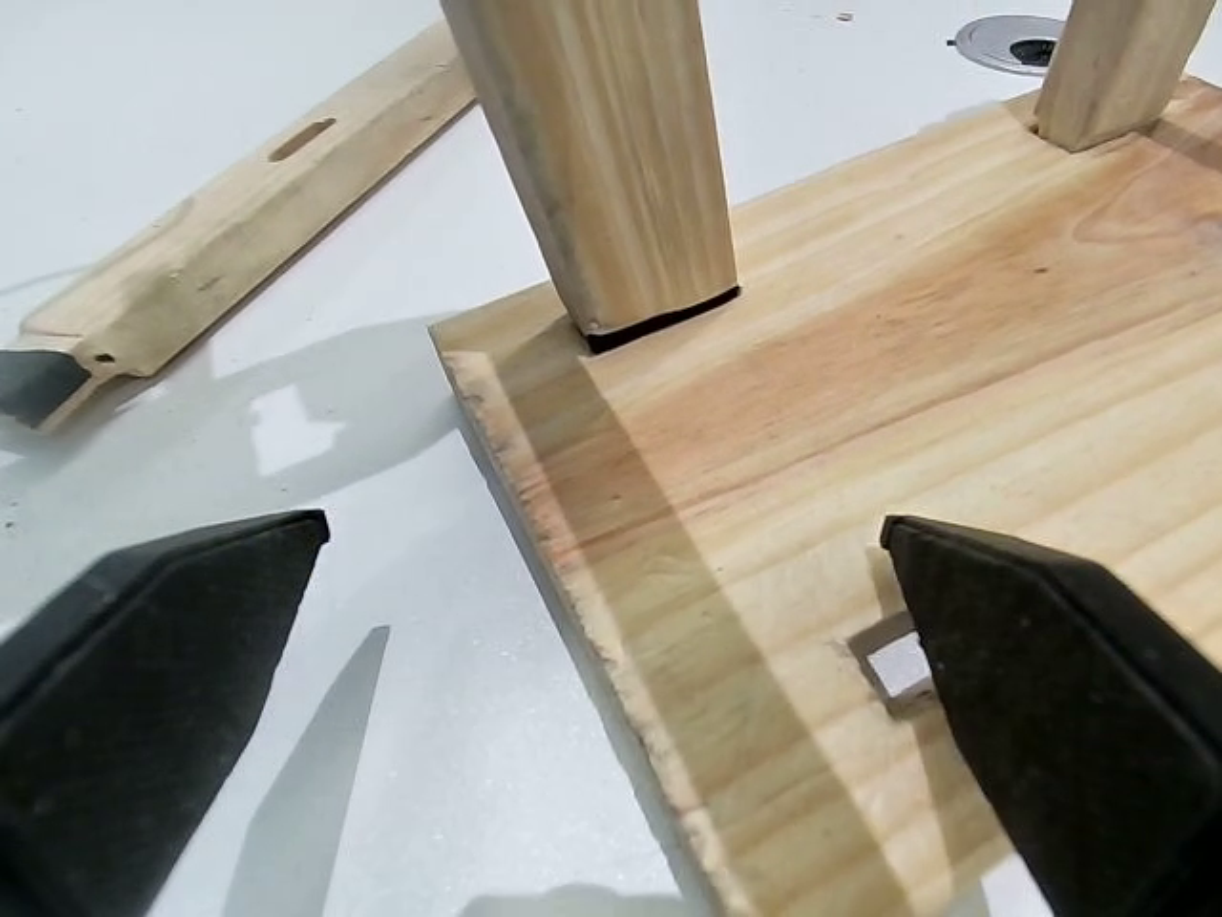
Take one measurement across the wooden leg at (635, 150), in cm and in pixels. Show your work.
Actual span ≈ 4.3 cm
Edge pixels: (510, 169), (716, 138)
Apparent span = √((716 - 510)² + (169 - 138)²) = 208 px
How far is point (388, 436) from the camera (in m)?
0.160
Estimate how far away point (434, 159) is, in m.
0.244
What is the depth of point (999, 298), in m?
0.139
